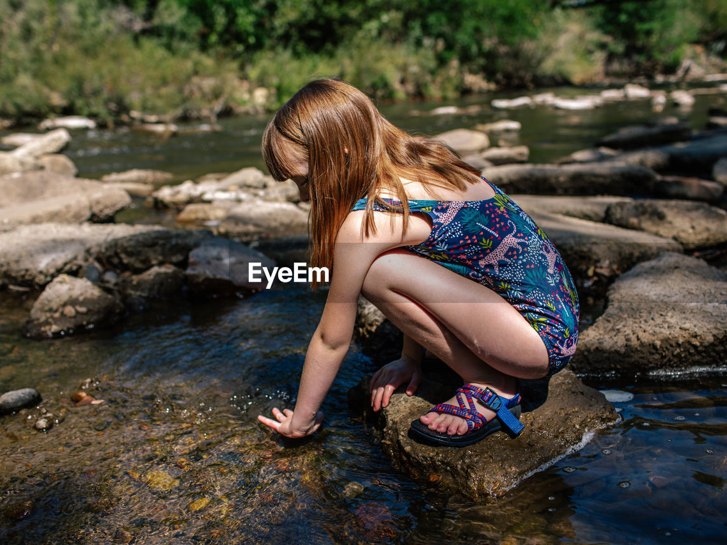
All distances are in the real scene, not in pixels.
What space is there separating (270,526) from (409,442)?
500 mm

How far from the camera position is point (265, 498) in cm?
167

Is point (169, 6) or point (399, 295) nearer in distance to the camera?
point (399, 295)

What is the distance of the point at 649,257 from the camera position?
127 inches

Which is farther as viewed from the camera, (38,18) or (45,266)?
(38,18)

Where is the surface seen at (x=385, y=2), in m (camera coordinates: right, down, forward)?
(0.72, -8.99, 18.66)

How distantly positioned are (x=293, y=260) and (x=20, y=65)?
13.3 metres

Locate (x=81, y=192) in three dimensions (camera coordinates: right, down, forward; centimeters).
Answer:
(-250, -71, 492)

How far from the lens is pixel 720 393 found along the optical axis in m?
2.12

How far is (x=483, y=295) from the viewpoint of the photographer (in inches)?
68.9

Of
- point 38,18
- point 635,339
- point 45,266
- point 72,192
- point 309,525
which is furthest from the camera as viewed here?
point 38,18

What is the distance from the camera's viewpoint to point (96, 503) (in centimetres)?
165

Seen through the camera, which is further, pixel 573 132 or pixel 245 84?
pixel 245 84

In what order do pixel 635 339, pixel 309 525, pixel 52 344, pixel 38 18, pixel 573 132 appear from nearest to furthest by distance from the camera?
pixel 309 525, pixel 635 339, pixel 52 344, pixel 573 132, pixel 38 18

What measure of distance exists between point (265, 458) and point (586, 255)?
7.23 feet

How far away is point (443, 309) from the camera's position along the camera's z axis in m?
1.74

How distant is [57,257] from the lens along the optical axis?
3.53 metres

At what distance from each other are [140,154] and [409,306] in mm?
8047

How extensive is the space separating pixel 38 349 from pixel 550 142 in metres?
7.64

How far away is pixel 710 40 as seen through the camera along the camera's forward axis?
22216 mm

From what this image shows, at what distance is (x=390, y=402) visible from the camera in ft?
6.58

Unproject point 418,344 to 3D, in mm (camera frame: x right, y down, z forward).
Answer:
(206, 272, 2112)

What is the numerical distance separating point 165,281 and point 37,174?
279 cm
